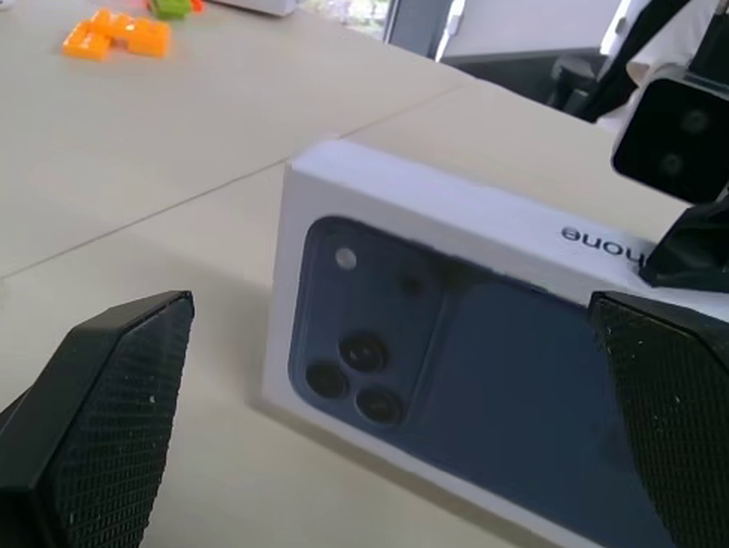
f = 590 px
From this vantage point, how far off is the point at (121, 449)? 7.1 cm
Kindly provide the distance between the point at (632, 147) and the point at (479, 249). 9.6 cm
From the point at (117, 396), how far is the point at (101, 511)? 1.3 cm
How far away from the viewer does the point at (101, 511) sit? 6.6 cm
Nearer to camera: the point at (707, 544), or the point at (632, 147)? the point at (707, 544)
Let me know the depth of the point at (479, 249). 15.5 cm
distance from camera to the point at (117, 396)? 7.0 cm
